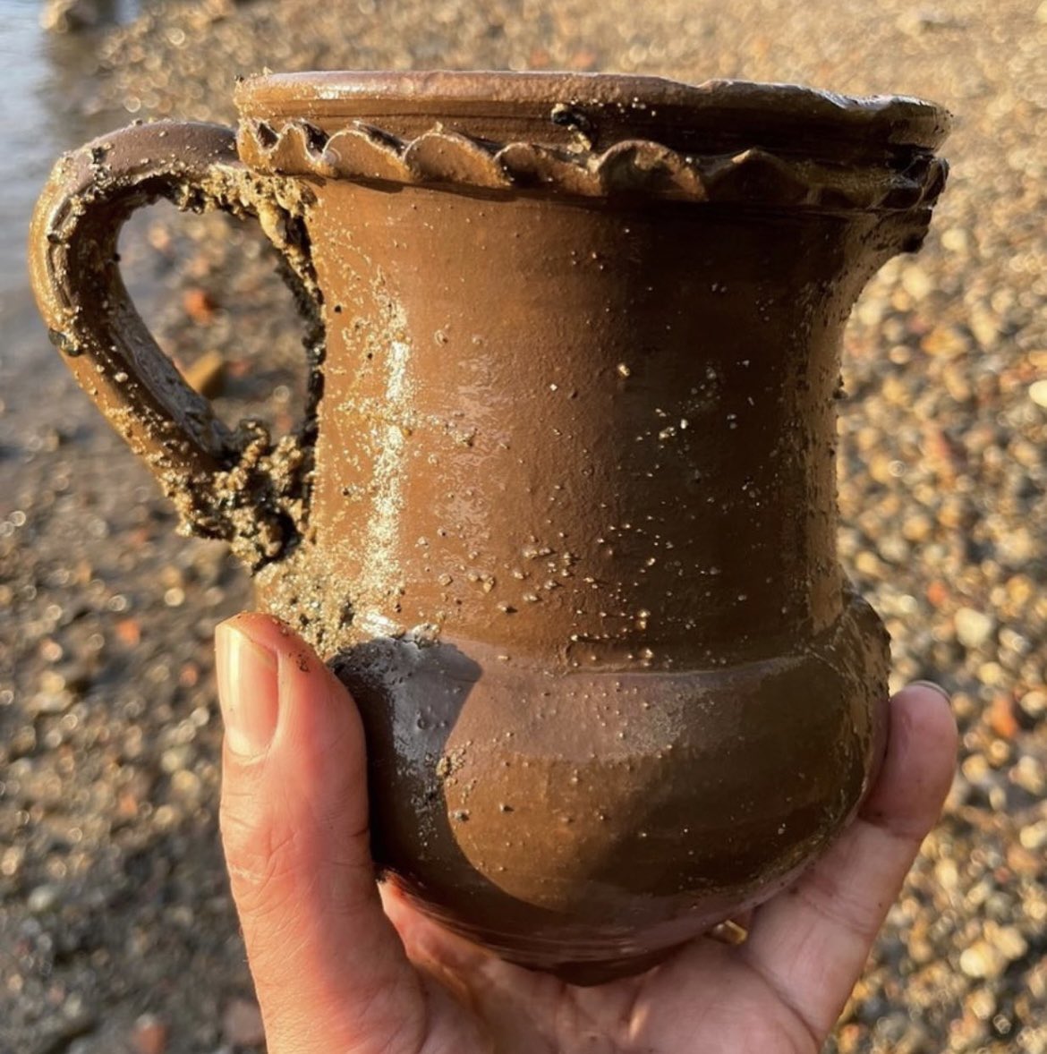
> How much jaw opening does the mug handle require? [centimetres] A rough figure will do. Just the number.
4
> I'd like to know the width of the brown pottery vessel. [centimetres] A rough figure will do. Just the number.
10
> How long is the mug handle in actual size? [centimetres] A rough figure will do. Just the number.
7
